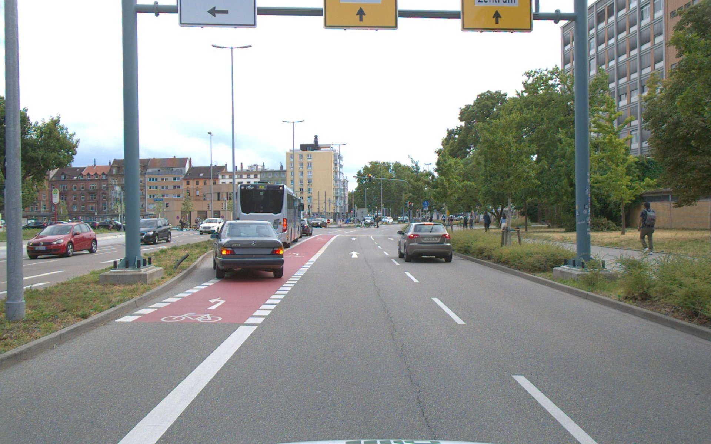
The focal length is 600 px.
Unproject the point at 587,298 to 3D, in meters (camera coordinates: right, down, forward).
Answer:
(4.45, 1.50, 11.74)

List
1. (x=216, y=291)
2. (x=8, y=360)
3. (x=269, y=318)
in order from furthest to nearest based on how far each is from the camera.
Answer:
(x=216, y=291) > (x=269, y=318) > (x=8, y=360)

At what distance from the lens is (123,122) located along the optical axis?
43.9ft

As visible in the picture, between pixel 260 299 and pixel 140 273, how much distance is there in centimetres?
331

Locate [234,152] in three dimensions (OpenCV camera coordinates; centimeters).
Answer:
(-836, -413, 3951)

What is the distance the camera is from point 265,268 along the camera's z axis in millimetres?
14474

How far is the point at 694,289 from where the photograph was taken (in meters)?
8.86

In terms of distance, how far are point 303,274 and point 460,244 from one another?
34.3 feet

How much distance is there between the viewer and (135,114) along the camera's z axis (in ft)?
44.3

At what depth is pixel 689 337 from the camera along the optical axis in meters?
7.83

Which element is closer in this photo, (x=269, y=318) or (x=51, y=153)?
(x=269, y=318)

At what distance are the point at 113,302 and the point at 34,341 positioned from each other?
303cm

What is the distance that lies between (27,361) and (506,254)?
1520cm

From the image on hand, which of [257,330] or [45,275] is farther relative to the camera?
[45,275]

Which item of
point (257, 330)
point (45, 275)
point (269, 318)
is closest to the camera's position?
point (257, 330)

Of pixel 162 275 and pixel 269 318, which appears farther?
pixel 162 275

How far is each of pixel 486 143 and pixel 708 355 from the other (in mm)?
15357

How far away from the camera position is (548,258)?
16354 millimetres

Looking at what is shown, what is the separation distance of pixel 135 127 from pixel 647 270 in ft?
36.1

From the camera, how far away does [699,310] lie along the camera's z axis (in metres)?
8.81

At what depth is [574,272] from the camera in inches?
558

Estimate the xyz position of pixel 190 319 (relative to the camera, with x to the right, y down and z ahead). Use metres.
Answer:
(-2.55, 1.43, 8.92)

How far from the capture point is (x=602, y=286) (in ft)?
41.4
